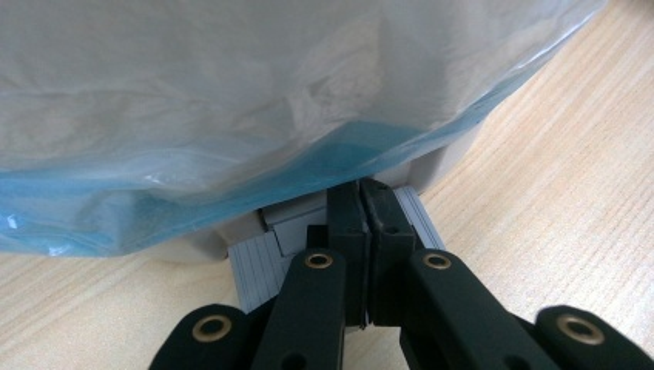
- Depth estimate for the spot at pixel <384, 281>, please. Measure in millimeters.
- Around 78 millimeters
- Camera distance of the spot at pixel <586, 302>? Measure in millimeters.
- Around 108 millimeters
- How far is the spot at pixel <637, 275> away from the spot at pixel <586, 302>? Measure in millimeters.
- Around 21 millimeters
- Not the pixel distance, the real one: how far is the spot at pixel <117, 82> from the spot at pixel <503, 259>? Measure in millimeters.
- Around 123 millimeters
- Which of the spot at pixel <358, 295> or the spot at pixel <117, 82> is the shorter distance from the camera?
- The spot at pixel <117, 82>
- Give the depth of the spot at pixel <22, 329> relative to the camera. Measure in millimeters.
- Around 116 millimeters
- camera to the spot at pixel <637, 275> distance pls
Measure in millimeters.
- Around 111 millimeters
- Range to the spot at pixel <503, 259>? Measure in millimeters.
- Around 118 millimeters
